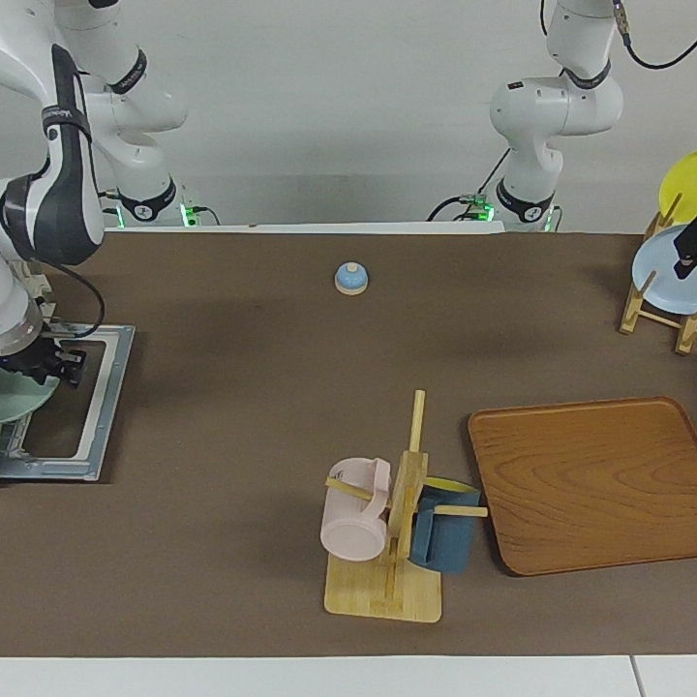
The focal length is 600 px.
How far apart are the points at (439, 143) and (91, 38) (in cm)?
113.0
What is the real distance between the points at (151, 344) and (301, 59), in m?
0.94
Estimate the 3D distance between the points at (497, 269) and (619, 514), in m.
0.52
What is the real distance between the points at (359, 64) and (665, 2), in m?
0.78
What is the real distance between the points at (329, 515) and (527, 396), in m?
0.48
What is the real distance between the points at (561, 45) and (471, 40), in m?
0.60
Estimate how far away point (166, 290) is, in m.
1.15
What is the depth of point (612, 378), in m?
1.04
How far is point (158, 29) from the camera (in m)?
1.50
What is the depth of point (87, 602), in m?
0.82
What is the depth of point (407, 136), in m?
1.78
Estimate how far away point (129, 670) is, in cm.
77.1
